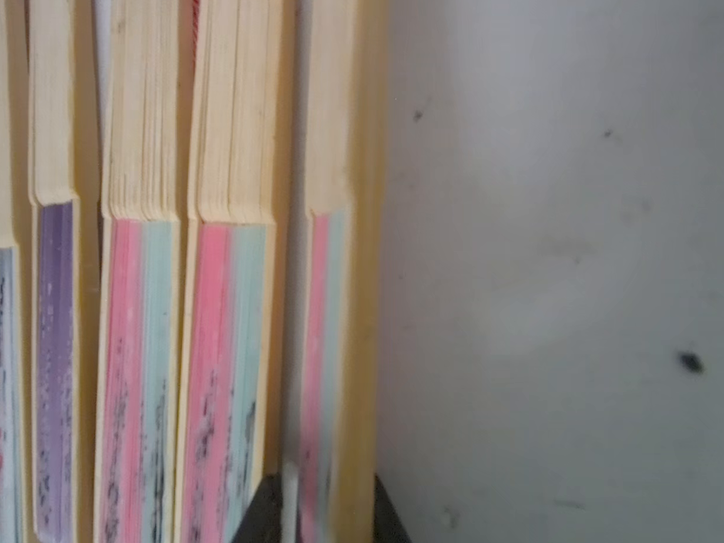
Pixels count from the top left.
Operator: State the distance between the gripper fingertips and the bamboo folding fan at x=245, y=37. In cm, please. Just the number.
Robot: 10.6
